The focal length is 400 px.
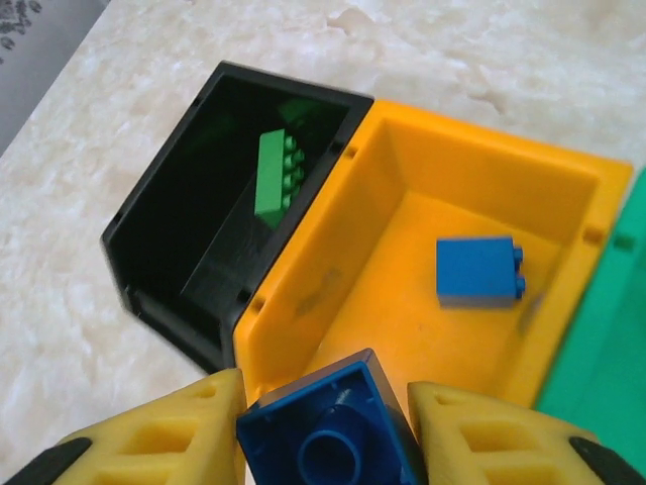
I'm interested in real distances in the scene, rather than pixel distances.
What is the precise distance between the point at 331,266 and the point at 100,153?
318 mm

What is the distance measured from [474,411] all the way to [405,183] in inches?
7.87

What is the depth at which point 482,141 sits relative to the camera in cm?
17.9

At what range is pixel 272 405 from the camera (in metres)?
0.084

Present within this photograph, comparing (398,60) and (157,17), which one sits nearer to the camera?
(398,60)

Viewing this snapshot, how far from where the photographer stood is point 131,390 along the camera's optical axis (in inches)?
11.46

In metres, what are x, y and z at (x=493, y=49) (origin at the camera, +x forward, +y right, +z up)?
(0.288, 0.124, 0.145)

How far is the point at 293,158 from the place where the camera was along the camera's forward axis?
0.921 ft

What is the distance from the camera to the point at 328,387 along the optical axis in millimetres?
89

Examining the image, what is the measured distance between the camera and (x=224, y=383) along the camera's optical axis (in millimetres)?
84

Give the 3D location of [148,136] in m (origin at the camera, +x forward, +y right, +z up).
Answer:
(0.388, -0.171, 0.108)

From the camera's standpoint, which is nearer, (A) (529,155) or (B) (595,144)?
(A) (529,155)

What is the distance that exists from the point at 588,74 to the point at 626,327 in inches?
6.51

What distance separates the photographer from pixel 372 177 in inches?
8.60

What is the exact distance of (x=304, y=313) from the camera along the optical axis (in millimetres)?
215

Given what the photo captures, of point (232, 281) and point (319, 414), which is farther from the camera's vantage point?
point (232, 281)

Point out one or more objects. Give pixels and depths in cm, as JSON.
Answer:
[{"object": "blue brick", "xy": [316, 450], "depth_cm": 8.7}, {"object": "orange bin", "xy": [333, 253], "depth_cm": 21.5}]

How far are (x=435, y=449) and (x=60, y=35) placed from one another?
2.189ft
